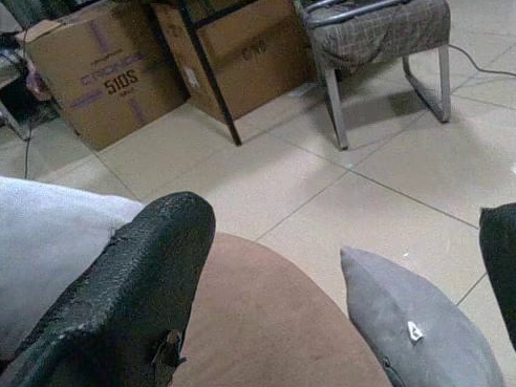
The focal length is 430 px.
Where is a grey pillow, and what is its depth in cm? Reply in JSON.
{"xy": [434, 357], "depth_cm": 46.8}
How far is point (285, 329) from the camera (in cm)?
51.9
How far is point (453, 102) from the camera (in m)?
1.515
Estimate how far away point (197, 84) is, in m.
1.782
